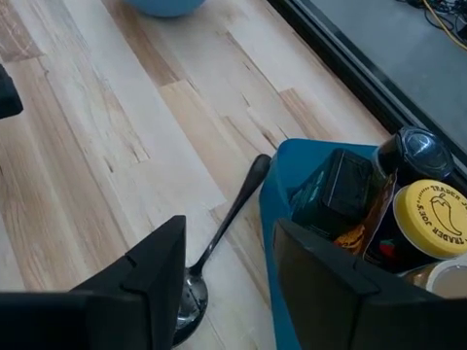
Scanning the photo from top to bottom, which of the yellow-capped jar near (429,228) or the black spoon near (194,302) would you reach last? the black spoon
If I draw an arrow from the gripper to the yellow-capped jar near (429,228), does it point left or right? right
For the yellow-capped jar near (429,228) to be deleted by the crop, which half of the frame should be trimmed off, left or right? right
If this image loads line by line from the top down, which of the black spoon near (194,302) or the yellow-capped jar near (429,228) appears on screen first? the yellow-capped jar
